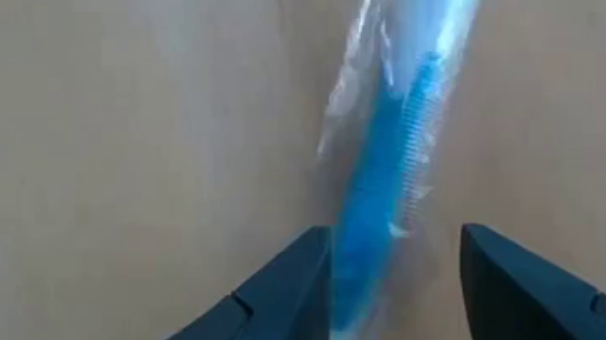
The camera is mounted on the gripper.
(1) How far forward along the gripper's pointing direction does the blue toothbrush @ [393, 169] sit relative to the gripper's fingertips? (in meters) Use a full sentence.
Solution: Moving straight along its axis, the tool tip reaches the level of the blue toothbrush @ [393, 169] after 0.012 meters.
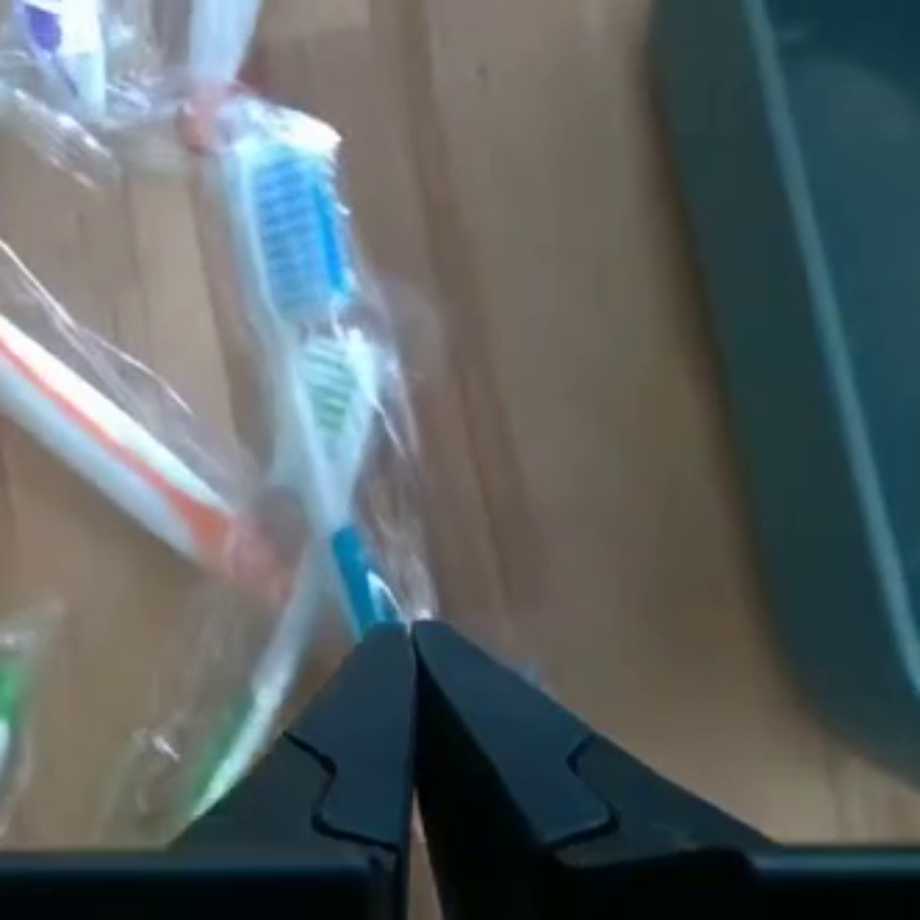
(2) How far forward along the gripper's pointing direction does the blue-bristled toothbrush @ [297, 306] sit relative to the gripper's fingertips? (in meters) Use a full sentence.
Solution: Moving straight along its axis, the tool tip reaches the level of the blue-bristled toothbrush @ [297, 306] after 0.068 meters.
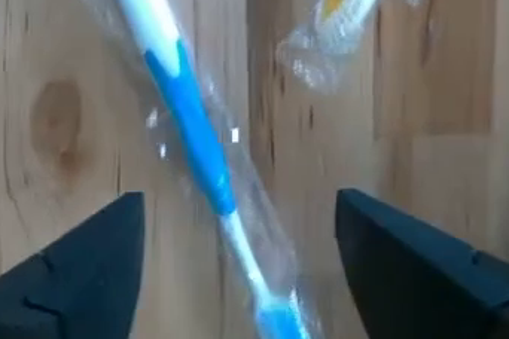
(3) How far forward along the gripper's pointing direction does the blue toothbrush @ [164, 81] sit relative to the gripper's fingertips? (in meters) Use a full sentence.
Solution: Moving straight along its axis, the tool tip reaches the level of the blue toothbrush @ [164, 81] after 0.059 meters.
